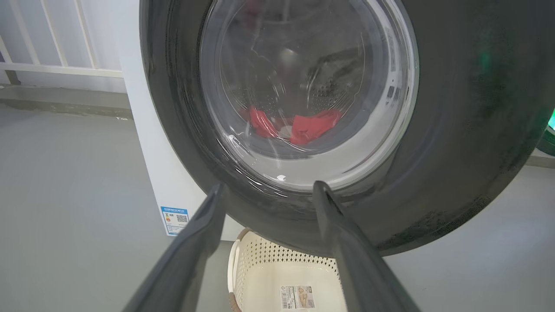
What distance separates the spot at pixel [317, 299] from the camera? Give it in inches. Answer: Approx. 18.9 in.
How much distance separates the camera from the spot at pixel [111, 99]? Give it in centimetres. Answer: Approx. 108.6 cm.
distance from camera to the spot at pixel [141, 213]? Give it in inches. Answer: Approx. 25.1 in.
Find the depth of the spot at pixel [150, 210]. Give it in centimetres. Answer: Approx. 65.0 cm.
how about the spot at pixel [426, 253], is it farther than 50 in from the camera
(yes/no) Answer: No.
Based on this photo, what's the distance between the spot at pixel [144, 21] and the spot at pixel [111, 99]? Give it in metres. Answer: Approx. 1.065 m.
